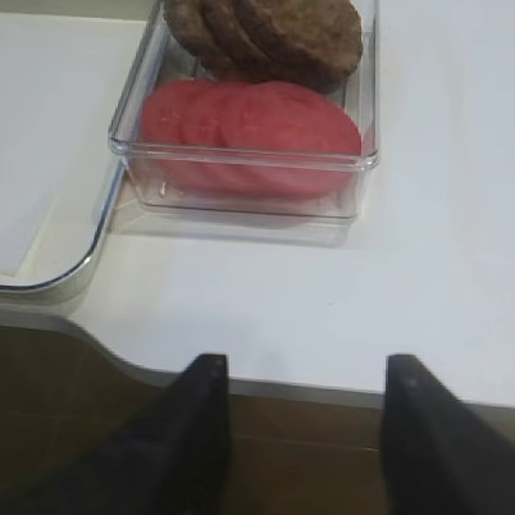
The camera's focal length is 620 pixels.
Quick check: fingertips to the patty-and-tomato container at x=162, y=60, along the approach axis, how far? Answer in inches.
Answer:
11.2 inches
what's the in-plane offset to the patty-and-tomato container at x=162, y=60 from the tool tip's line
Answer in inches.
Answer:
Left by 3.3 inches; up by 2.1 inches
